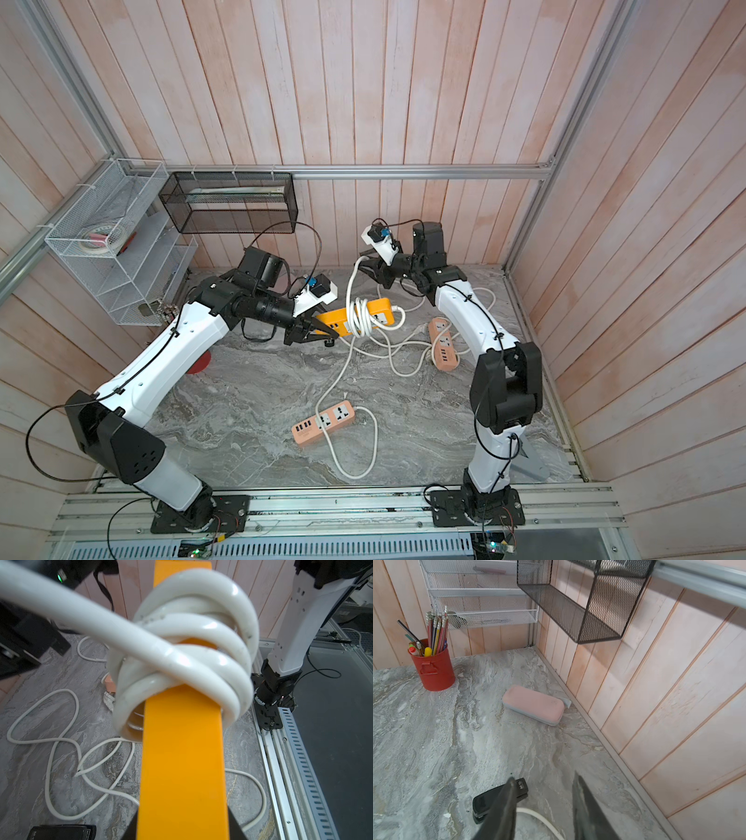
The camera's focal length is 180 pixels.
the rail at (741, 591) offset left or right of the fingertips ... Right by 22.4 centimeters.
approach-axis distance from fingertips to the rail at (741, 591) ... 16.8 centimeters.
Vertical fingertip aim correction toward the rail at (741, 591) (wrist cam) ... Up.
